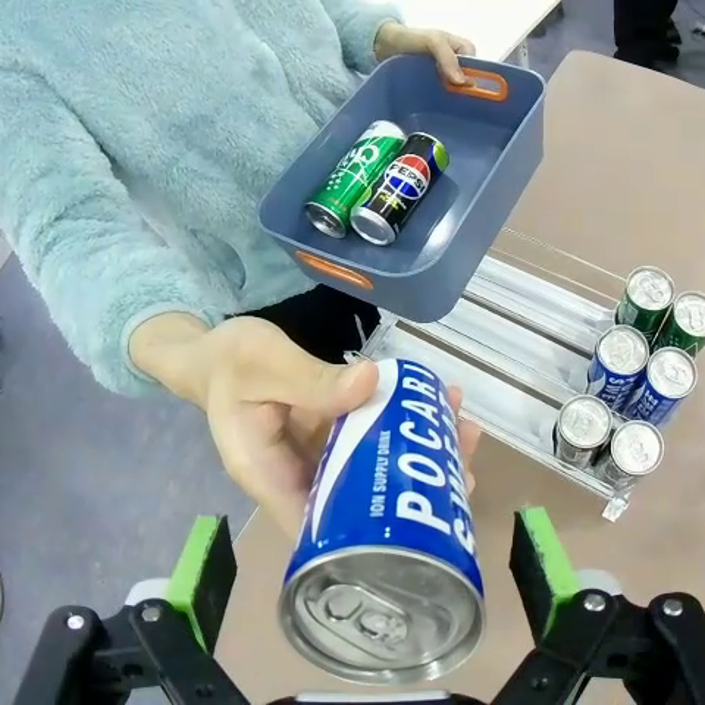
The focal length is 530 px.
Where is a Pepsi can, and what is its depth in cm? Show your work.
Position in the image: (382, 212)
Edges: (381, 175), (418, 202)
Size in pixels = sqrt((418 - 381)^2 + (202 - 175)^2) = 46 px
True size ≈ 4.4 cm
Distance = focal length * true size / size in pixels = 530 * 4.4 / 46 = 50.7 cm
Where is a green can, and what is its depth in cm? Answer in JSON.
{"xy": [382, 140], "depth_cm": 50.5}
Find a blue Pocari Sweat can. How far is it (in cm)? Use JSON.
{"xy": [382, 580], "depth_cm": 11.0}
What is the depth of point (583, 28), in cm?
218.6
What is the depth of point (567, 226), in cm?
69.5
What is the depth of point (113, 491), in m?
1.718
